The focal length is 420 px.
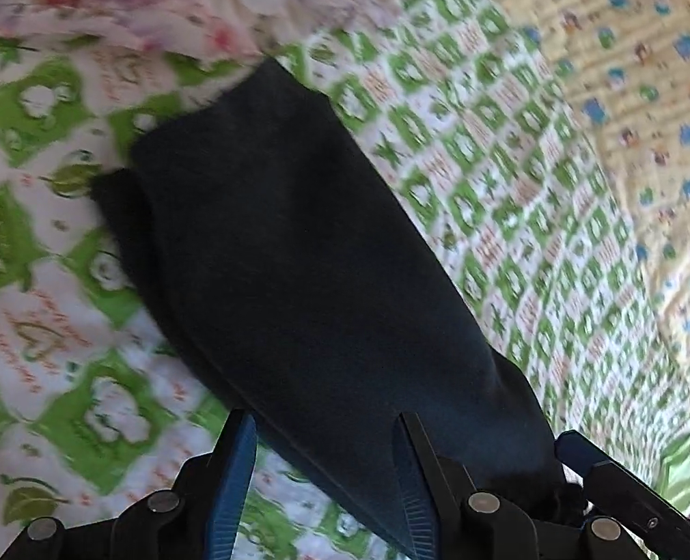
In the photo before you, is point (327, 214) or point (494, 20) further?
point (494, 20)

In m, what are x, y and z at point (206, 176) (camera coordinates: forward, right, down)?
(0.142, -0.049, -0.038)

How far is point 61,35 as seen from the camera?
0.137 m

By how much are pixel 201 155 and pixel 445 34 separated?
36.3 centimetres

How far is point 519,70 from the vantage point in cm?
42.4

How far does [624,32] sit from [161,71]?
0.508m

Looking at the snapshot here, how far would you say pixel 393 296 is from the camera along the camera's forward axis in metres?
0.201

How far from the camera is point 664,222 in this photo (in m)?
0.484

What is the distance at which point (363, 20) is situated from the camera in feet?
0.961

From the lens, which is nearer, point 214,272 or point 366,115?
point 214,272

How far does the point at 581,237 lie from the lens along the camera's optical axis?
449mm

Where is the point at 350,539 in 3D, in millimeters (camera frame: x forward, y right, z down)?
(183, 4, 129)

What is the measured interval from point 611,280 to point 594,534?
519mm

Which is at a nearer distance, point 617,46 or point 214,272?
point 214,272

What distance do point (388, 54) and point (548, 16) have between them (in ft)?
0.879

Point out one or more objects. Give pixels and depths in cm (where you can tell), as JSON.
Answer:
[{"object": "dark navy pants", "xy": [304, 291], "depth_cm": 17.0}, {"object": "yellow patterned quilt", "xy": [673, 80]}]

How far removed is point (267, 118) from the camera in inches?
6.43

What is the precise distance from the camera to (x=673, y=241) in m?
0.490
